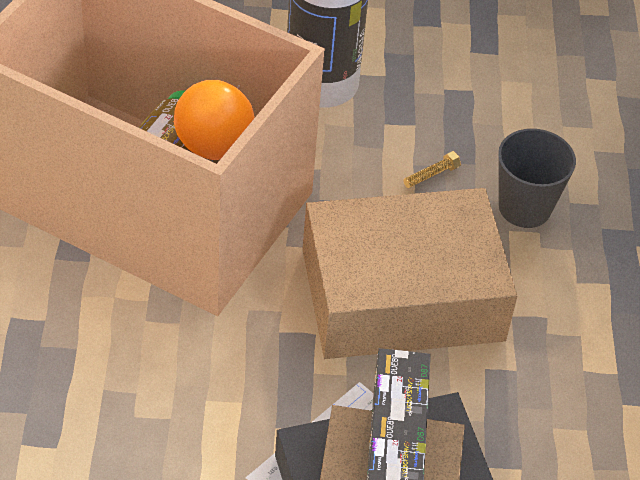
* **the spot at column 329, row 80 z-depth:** 6.0 feet.
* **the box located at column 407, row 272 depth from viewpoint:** 5.3 feet.
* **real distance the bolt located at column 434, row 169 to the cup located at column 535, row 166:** 0.4 feet.
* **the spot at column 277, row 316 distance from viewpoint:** 5.5 feet.
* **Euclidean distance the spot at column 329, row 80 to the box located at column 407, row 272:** 1.0 feet.
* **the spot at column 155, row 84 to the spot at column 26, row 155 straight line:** 0.6 feet.
